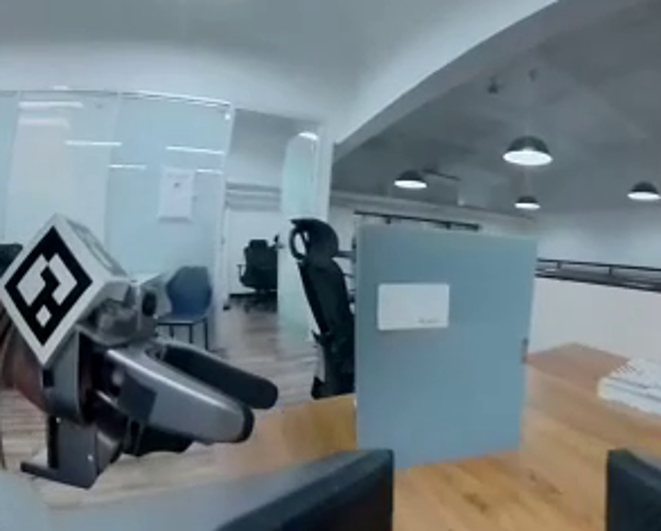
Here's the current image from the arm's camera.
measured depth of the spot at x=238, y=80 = 3.6 meters
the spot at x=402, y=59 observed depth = 2.4 meters
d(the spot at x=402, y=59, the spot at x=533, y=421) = 2.7 meters
